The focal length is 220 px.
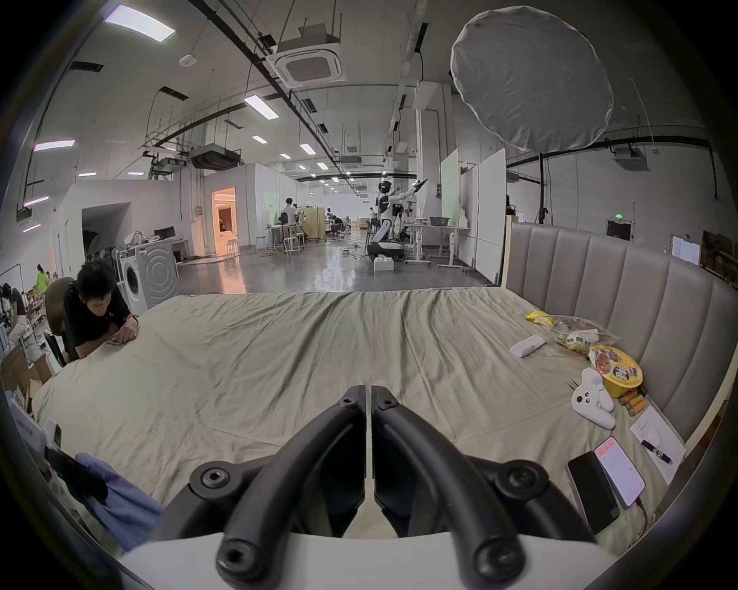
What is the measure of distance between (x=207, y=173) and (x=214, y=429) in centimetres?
880.1

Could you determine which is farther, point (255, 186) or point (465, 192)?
point (255, 186)

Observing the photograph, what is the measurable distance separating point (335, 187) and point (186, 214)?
5.16m

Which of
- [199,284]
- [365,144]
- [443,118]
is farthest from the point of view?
[365,144]

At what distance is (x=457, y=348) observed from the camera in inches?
21.67

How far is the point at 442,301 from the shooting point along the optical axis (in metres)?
0.87

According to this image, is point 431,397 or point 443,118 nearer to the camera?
point 431,397

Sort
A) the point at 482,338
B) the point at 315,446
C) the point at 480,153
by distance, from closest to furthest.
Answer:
the point at 315,446, the point at 482,338, the point at 480,153

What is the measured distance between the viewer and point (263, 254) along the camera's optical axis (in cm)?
563.5

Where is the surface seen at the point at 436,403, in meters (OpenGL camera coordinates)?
(0.132, -0.210, -0.379)

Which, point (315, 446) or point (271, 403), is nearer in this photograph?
point (315, 446)

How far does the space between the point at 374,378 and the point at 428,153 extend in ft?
20.30

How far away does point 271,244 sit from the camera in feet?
20.95

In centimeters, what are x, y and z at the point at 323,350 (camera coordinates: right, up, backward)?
(-12.1, -14.6, -55.9)

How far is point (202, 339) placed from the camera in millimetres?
573

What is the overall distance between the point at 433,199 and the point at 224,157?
6424 mm

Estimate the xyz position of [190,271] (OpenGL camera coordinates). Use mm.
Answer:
(-4544, 600, -4305)

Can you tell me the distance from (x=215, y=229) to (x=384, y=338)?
25.971 feet

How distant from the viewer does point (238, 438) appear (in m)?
0.28

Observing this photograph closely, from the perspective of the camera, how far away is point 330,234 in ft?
22.44

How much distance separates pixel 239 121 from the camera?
4447 millimetres

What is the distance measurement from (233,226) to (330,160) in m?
4.01

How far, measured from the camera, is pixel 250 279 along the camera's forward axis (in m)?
3.49
